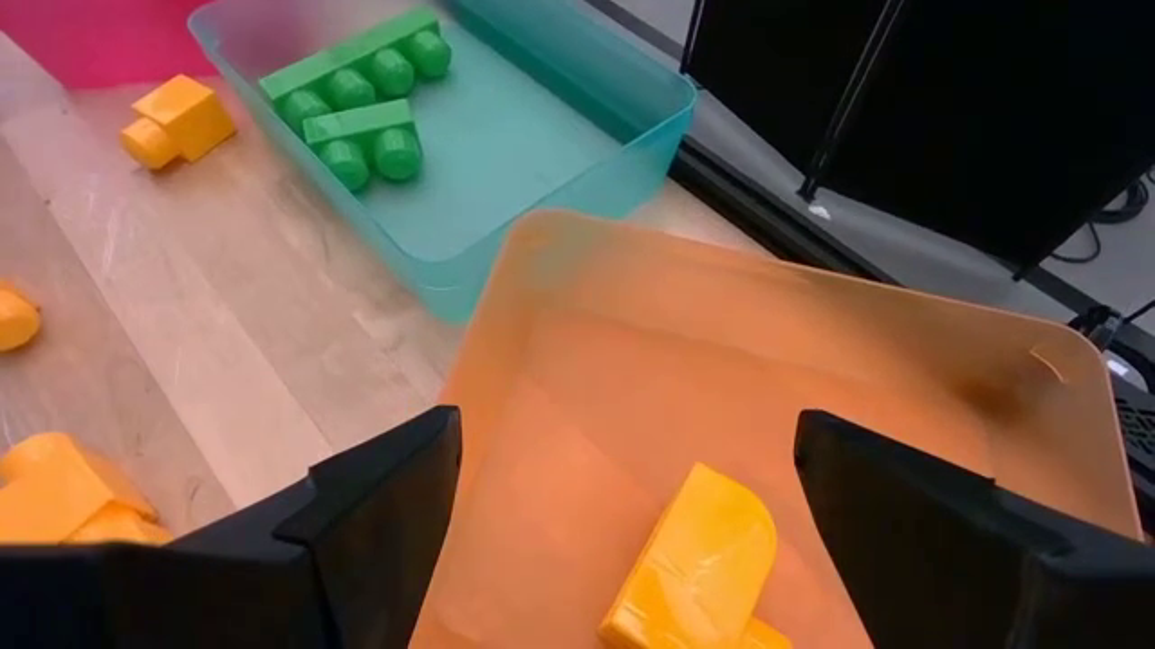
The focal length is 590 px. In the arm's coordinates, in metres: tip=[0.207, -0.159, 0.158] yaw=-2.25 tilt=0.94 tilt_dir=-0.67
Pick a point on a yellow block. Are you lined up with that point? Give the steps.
Yellow block: pixel (695, 559)
Going straight down, the gripper lands at: (611, 585)
Offset right in the image: about 0.025 m
Offset up in the image: about -0.003 m
Image right, in the arm's axes = (cos(yaw), sin(yaw)) = (cos(-2.25), sin(-2.25)) = (-0.628, -0.778)
Image up, in the arm's axes = (-sin(yaw), cos(yaw)) = (0.778, -0.628)
Move = offset right * image right + offset up * image up = 0.025 * (-0.628, -0.778) + (-0.003) * (0.778, -0.628) = (-0.018, -0.018) m
Goal = tip + move = (0.207, -0.159) + (-0.018, -0.018) = (0.189, -0.177) m
Distance to move = sqrt((-0.018)^2 + (-0.018)^2) = 0.025 m
Lined up (within 0.02 m)? 0.025 >= 0.02, so no
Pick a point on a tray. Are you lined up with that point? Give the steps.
Tray: pixel (578, 361)
Going straight down, the gripper lands at: (611, 585)
Offset right in the image: about -0.015 m
Offset up in the image: about 0.108 m
Image right, in the arm's axes = (cos(yaw), sin(yaw)) = (cos(-2.25), sin(-2.25)) = (-0.628, -0.778)
Image up, in the arm's axes = (-sin(yaw), cos(yaw)) = (0.778, -0.628)
Move = offset right * image right + offset up * image up = -0.015 * (-0.628, -0.778) + 0.108 * (0.778, -0.628) = (0.093, -0.056) m
Goal = tip + move = (0.207, -0.159) + (0.093, -0.056) = (0.300, -0.215) m
Distance to move = sqrt(0.093^2 + (-0.056)^2) = 0.109 m
Lined up (within 0.02 m)? 0.109 >= 0.02, so no
